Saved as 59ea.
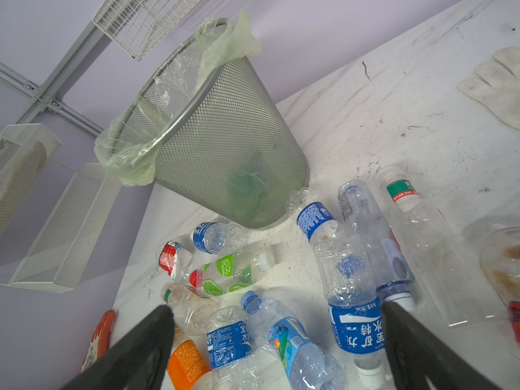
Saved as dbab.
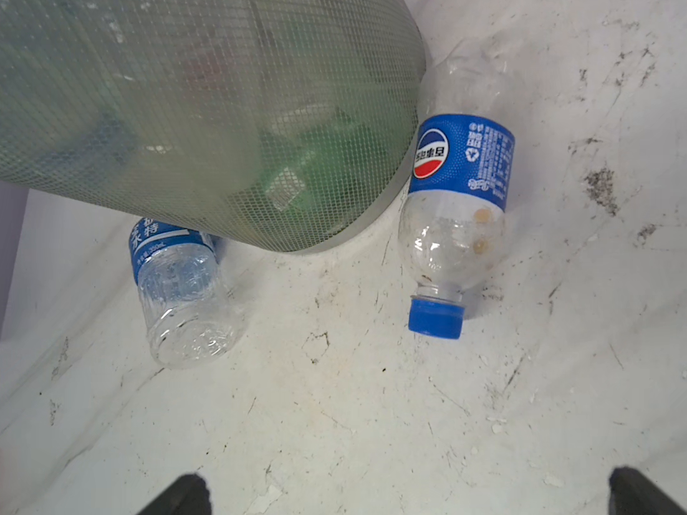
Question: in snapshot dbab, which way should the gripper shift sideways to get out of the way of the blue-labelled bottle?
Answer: right

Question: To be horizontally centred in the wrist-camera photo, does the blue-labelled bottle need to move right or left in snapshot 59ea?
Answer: left

